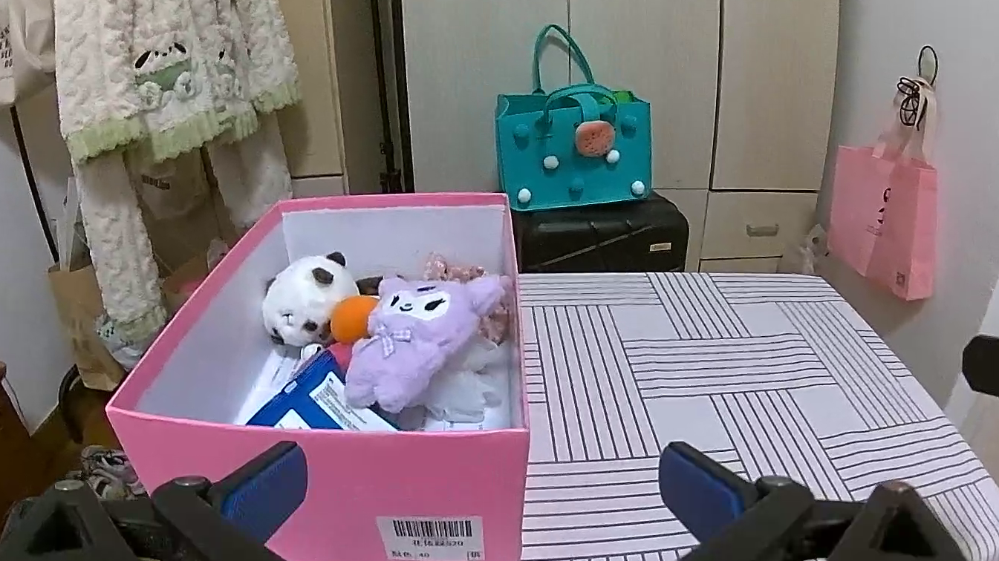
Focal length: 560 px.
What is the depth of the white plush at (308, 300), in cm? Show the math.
Actual size ≈ 7.7 cm
Edge pixels: (263, 322), (353, 279)
Size in pixels = sqrt((353 - 263)^2 + (322 - 279)^2) = 100 px
Distance from the camera = focal length * actual size / size in pixels = 560 * 7.7 / 100 = 43.1 cm
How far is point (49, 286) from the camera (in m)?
1.11
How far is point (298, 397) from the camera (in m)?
0.34
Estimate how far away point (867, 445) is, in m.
0.32
